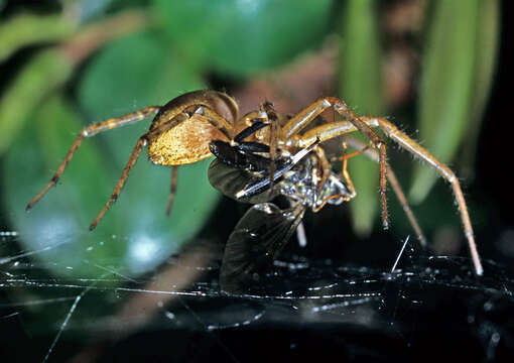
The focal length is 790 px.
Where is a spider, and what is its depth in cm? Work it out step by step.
Pixel: (260, 126)
Endpoints: (83, 130), (454, 174)
Apparent span = sqrt((454 - 83)^2 + (174 - 130)^2) = 374 px
True span ≈ 2.5 cm
Distance from the camera = focal length * true span / apparent span = 790 * 2.5 / 374 = 5.3 cm
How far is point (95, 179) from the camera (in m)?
0.070
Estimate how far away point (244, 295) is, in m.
0.048
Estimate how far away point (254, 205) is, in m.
0.054
